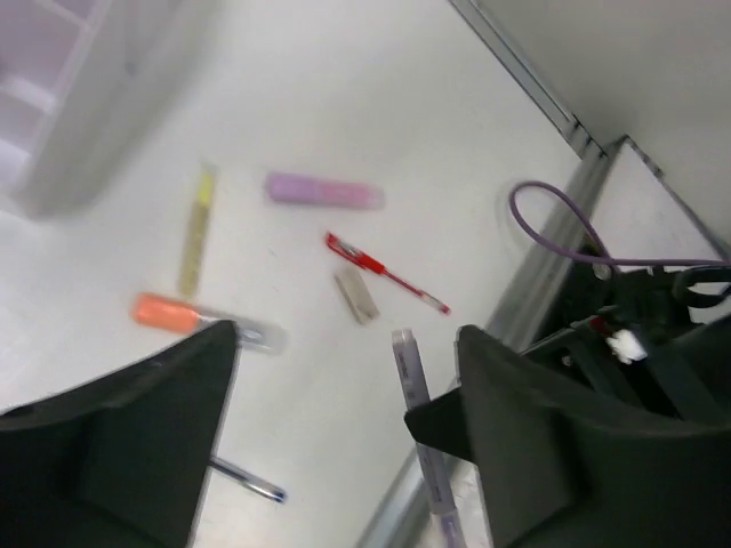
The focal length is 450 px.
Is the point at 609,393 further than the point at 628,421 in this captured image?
Yes

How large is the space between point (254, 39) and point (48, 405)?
1.390 feet

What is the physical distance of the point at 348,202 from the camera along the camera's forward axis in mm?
426

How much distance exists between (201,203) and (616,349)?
0.318 meters

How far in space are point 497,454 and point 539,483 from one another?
0.081 feet

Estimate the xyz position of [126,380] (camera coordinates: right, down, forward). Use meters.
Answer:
(-0.049, 0.021, 0.093)

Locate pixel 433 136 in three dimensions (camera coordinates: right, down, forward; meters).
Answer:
(0.080, -0.160, 0.494)

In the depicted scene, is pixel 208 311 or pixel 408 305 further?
pixel 408 305

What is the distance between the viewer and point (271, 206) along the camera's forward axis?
1.307 feet

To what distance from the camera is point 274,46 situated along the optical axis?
16.78 inches

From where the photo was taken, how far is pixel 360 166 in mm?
445

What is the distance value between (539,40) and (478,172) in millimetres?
291

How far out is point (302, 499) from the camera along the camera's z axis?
0.368 meters

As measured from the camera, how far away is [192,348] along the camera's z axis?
4.55 inches

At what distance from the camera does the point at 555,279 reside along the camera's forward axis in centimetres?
52.6

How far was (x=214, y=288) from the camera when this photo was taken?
365 mm

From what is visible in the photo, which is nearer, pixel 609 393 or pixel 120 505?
pixel 120 505

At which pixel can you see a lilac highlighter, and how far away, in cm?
[323,191], 40.8 cm
